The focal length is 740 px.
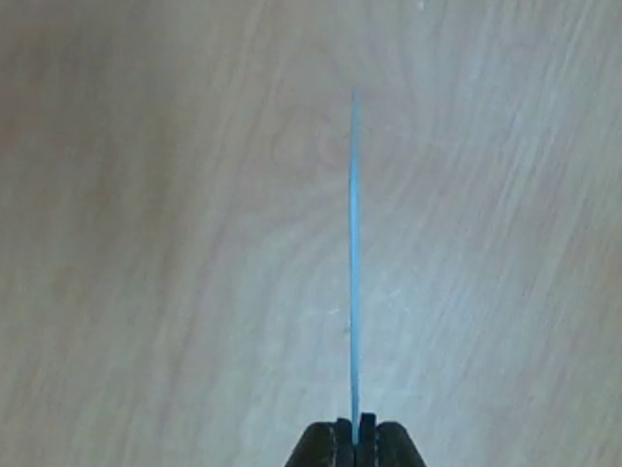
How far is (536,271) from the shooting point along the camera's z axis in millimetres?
220

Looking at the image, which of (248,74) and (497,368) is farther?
(497,368)

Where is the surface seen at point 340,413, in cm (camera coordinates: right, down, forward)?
(0.9, 5.1, 21.3)

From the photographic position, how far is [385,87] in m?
0.19

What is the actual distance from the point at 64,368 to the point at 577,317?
0.15 metres

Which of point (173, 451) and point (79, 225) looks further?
point (173, 451)

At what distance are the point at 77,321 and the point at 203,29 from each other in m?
0.08

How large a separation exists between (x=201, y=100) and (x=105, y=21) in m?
0.03

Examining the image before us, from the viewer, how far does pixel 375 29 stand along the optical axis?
18.5 cm

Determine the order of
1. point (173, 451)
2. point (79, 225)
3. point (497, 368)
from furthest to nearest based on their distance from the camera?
point (497, 368), point (173, 451), point (79, 225)

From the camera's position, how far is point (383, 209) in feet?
0.65

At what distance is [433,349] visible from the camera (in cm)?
21.6

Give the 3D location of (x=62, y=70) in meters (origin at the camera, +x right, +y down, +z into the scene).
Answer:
(-0.056, -0.037, 0.167)

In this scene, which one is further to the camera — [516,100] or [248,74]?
[516,100]

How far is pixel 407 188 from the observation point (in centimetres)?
20.0

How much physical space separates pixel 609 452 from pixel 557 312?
61mm

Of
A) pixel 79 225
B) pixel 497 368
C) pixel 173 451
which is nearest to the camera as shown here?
pixel 79 225

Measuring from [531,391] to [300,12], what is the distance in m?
0.14

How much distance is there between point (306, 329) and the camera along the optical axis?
20.2 cm

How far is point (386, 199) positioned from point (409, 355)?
0.05m

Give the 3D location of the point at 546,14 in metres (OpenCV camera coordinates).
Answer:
(0.065, -0.061, 0.198)

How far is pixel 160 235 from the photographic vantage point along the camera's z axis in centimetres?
18.4

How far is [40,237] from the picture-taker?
0.17m
